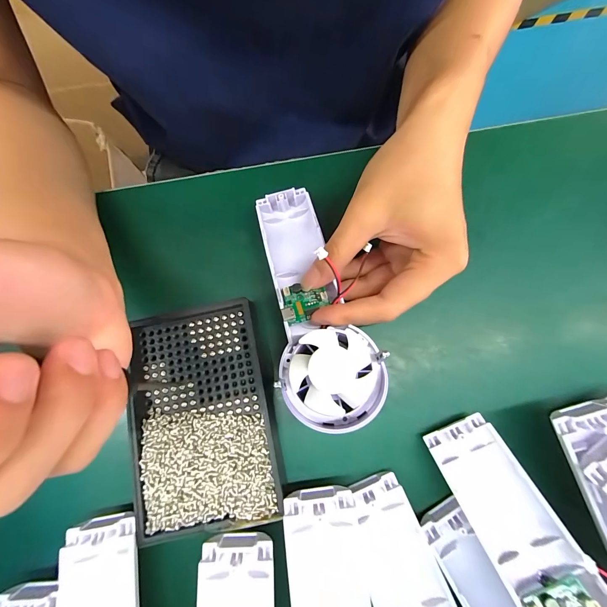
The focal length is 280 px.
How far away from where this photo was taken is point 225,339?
0.662 feet

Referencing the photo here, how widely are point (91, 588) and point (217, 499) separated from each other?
0.082 metres

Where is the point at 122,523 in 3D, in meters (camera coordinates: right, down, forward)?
(-0.108, 0.131, 0.169)

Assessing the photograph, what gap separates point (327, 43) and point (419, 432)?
0.298 metres

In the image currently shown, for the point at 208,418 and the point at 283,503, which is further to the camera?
the point at 208,418

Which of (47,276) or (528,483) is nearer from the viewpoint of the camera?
(47,276)

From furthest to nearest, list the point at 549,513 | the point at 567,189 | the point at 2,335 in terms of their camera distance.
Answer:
1. the point at 567,189
2. the point at 549,513
3. the point at 2,335

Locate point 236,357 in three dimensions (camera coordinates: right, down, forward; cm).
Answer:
(-4.7, 3.8, 19.9)

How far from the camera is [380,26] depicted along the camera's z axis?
21.2 cm

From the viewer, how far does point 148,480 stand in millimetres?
176

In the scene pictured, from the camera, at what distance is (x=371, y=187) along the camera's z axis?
164 mm

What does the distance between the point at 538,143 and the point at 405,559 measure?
1.027 m

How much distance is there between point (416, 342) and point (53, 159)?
303 mm

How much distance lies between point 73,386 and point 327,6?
0.277 metres

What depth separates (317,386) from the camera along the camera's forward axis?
15.7cm

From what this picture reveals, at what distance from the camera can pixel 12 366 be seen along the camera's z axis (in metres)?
0.082

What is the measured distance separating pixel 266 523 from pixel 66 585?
0.381ft

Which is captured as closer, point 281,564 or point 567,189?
point 281,564

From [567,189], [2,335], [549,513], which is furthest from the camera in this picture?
[567,189]

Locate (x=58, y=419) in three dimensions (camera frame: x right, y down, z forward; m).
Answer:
(-0.078, 0.037, 0.090)

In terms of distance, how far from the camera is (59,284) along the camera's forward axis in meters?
0.109

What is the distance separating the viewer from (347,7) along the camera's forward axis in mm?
202

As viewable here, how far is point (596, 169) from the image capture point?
615mm
